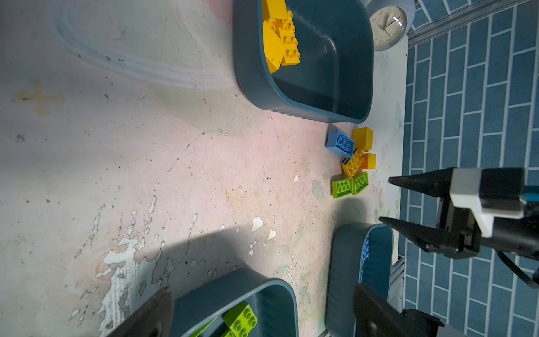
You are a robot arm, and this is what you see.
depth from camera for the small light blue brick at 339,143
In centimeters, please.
36 centimeters from the camera.
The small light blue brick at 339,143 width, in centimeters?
Best guess: 4 centimeters.
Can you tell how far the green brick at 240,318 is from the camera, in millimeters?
I'd say 235 millimeters.
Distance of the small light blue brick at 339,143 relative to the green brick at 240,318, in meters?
It's about 0.31 meters.
